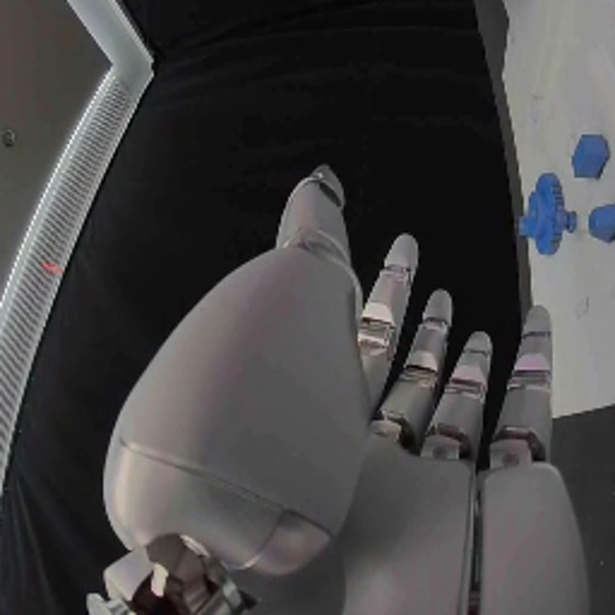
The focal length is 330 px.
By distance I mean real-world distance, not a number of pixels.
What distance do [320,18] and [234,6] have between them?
1.467 ft

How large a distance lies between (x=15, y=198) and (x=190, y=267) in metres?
0.97

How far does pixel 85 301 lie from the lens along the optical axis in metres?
1.19

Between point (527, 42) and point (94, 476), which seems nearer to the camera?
point (527, 42)

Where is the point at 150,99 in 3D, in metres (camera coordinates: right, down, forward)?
(-0.848, -0.865, 1.458)

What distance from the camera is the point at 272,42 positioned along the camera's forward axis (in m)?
1.16

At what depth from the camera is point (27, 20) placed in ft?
2.86

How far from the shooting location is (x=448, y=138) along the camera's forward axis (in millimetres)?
761

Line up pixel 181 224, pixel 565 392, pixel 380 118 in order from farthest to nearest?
pixel 181 224 → pixel 380 118 → pixel 565 392

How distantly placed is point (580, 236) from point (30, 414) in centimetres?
183.3

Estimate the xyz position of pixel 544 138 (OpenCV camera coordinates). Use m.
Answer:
(0.221, -0.115, 0.236)

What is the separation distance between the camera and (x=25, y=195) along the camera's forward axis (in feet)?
3.64

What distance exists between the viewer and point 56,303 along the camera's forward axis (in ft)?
4.22

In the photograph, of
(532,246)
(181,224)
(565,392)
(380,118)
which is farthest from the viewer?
(181,224)

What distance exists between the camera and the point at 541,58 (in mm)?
210

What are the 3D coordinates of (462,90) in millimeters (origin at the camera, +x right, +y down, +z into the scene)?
(449, -478, 774)

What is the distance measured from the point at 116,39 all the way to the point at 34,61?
1.680 ft

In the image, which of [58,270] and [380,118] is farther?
[58,270]

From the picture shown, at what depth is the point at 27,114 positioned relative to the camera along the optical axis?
1.02 m

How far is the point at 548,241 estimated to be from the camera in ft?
0.73

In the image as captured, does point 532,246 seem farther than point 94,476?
No

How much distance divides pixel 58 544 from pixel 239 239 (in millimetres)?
1188

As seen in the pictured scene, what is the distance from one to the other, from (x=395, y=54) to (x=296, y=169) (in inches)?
17.95
